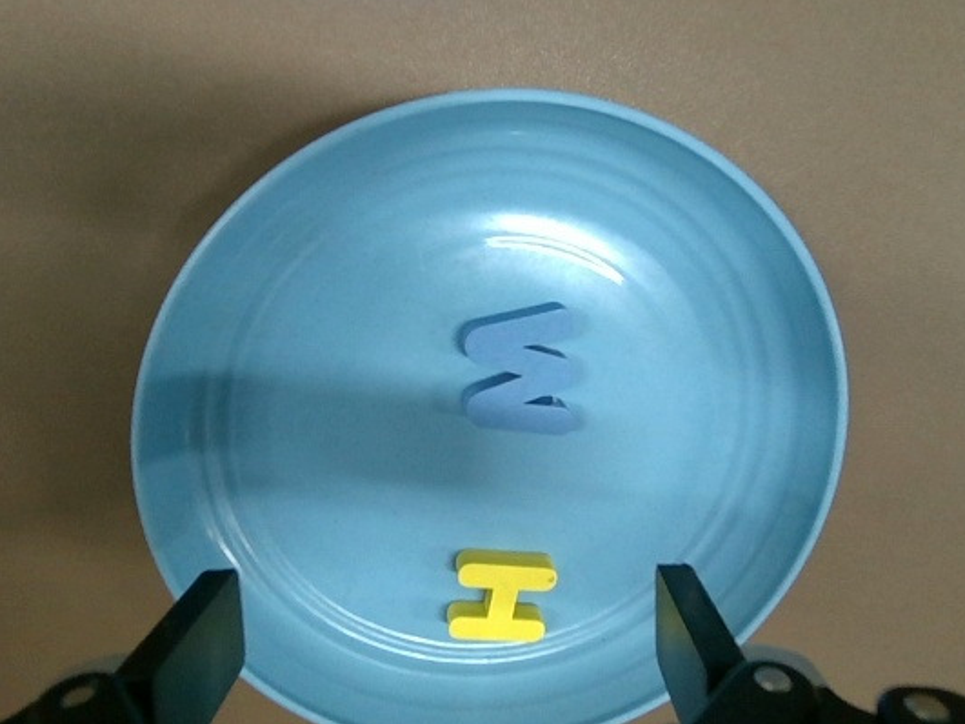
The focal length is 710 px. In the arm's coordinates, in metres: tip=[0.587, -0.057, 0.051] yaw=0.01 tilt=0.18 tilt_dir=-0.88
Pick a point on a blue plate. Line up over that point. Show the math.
Blue plate: pixel (313, 424)
Going straight down, the gripper lands at: (439, 474)
Offset right in the picture ≈ -0.036 m
Offset up in the picture ≈ 0.019 m
Picture right, in the arm's axes = (cos(yaw), sin(yaw)) = (cos(0.01), sin(0.01)) = (1.000, 0.010)
Picture up, in the arm's axes = (-sin(yaw), cos(yaw)) = (-0.010, 1.000)
Move = offset right × picture right + offset up × picture up = -0.036 × (1.000, 0.010) + 0.019 × (-0.010, 1.000) = (-0.036, 0.019) m
New position = tip + move = (0.587, -0.057) + (-0.036, 0.019) = (0.551, -0.038) m
Length of the move = √((-0.036)² + 0.019²) = 0.041 m
Lined up to begin with (within 0.02 m)? 0.041 ≥ 0.02, so no
